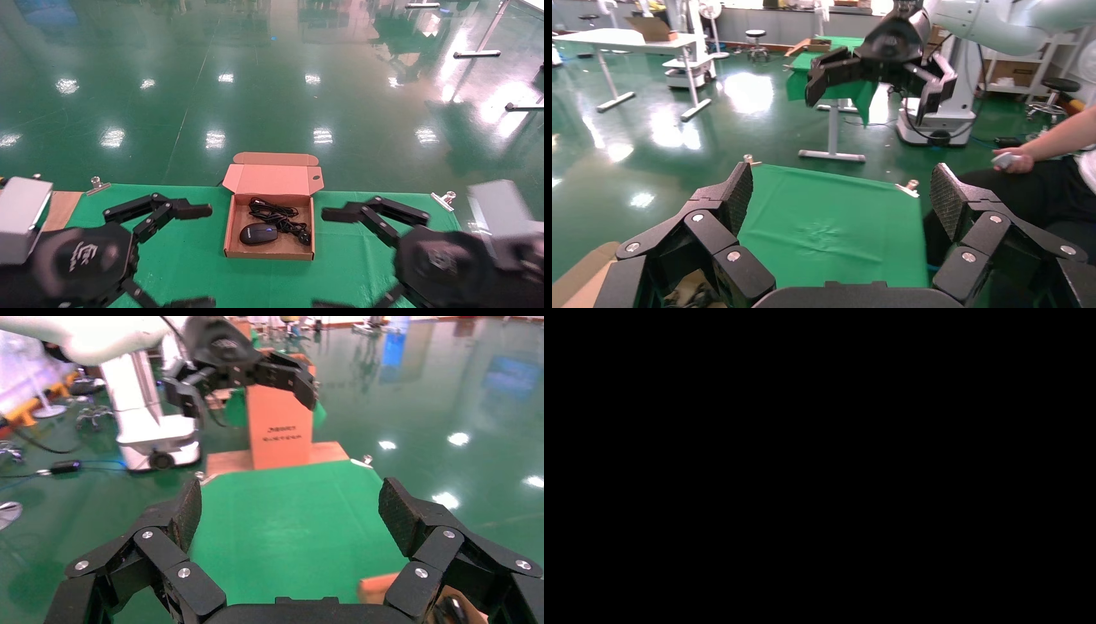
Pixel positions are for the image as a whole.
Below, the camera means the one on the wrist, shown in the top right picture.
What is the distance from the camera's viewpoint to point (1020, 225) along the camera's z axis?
0.335 ft

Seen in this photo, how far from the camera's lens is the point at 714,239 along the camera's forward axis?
94 millimetres

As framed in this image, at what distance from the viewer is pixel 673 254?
0.097 meters

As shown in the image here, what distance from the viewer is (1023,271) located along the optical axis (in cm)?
9.9

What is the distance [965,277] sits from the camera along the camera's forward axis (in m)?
0.078

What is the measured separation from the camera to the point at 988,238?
9.3 centimetres

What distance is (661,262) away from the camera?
0.095 meters
